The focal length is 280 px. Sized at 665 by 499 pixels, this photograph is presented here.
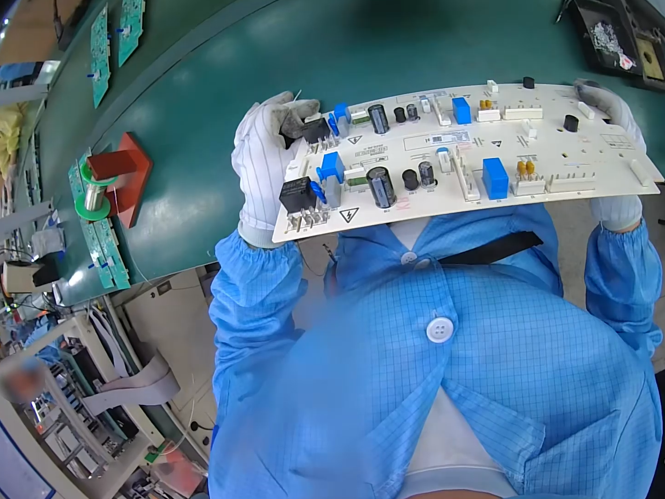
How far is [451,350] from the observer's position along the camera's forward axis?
0.587 ft

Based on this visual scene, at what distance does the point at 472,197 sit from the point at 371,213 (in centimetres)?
5.9

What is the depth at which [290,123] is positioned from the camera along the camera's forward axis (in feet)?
0.769

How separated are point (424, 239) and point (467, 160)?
18.1 centimetres

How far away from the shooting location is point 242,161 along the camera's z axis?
0.238 meters

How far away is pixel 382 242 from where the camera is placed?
0.369 m

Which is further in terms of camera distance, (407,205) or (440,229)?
(440,229)

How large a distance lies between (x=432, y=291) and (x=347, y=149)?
0.129 m

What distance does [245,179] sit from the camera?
247 millimetres

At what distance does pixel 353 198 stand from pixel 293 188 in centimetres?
3.9

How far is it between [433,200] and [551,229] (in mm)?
363

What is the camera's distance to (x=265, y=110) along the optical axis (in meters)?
0.223

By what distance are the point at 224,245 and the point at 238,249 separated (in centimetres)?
2.9

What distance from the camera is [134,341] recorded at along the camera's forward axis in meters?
0.791

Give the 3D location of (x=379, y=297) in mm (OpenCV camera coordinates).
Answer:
(38, 39, 224)

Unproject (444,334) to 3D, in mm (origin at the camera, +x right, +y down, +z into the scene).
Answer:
(79, 61, 185)

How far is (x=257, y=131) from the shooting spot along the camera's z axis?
0.227 meters

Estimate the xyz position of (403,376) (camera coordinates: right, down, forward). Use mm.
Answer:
(48, 88, 179)

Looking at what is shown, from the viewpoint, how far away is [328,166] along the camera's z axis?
7.09 inches
